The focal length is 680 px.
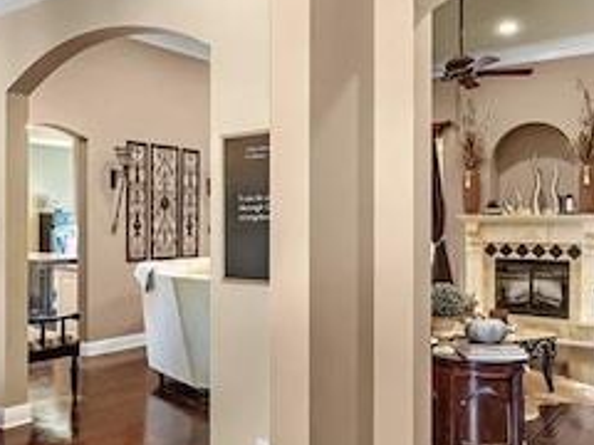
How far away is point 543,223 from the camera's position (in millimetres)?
8106

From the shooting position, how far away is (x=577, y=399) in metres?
5.53

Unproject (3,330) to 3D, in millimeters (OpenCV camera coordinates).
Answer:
(-2010, 721, 4577)

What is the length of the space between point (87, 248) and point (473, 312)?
3.77m

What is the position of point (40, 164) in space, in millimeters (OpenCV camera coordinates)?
(-3844, -887, 9880)

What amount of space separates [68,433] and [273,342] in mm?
2512

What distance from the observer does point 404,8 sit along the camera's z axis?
2.78 meters

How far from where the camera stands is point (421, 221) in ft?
9.38

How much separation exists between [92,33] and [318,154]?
222 cm

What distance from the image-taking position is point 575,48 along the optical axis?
775 cm

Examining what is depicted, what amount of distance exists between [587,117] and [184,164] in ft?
15.0

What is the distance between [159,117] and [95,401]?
343 cm

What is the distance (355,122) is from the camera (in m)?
2.72

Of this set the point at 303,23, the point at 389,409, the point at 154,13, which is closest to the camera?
the point at 303,23

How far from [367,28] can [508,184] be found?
21.0ft

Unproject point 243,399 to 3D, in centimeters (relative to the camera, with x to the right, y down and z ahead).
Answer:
(-28, 86, 343)

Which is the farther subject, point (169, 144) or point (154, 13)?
point (169, 144)

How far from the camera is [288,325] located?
2554 millimetres

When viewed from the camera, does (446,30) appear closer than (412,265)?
No

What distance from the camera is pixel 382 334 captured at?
2881mm

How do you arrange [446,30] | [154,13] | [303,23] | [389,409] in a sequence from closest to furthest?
[303,23], [389,409], [154,13], [446,30]

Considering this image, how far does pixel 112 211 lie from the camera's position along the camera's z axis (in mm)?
7057

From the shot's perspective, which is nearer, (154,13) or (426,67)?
(426,67)
